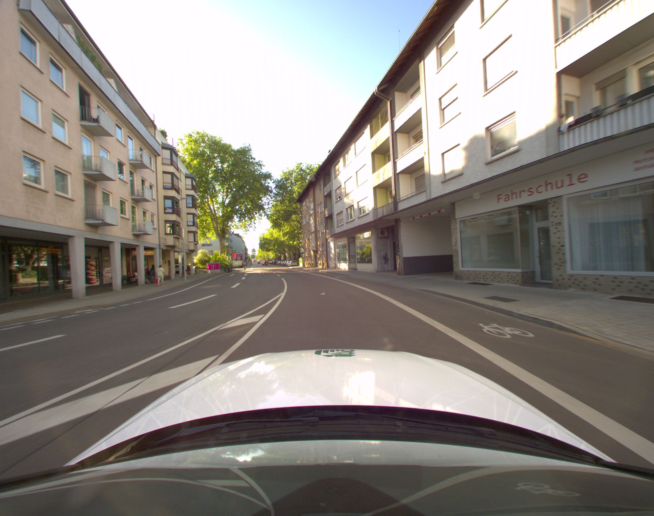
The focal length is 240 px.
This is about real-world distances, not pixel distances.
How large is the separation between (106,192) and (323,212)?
22.1 meters

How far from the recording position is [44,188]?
11.4 meters

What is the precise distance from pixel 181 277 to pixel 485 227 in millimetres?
31344

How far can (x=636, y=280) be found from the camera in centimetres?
633

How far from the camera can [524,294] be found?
7.25m

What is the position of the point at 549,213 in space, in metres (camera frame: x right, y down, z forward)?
(7.11, -1.39, 7.99)

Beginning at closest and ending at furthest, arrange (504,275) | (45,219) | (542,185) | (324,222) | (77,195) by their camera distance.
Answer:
1. (542,185)
2. (504,275)
3. (45,219)
4. (77,195)
5. (324,222)

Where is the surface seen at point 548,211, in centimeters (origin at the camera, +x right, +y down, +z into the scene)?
(711, -146, 801)

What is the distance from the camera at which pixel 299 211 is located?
167 feet

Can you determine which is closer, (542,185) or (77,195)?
(542,185)

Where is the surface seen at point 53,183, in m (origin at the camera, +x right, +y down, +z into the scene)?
(-13.61, -3.52, 11.97)

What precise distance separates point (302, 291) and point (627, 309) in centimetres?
934

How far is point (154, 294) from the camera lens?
44.6 ft

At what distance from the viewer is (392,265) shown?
1984 cm

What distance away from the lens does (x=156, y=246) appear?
2432 centimetres

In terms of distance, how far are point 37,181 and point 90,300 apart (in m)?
5.95

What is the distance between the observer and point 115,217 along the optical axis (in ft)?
50.7

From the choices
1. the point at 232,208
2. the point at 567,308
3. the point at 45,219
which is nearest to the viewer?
the point at 567,308

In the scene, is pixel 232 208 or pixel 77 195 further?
pixel 232 208

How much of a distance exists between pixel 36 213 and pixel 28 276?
8535 millimetres

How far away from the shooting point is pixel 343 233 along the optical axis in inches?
1022

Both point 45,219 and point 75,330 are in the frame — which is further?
point 45,219

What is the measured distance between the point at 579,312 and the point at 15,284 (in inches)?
940
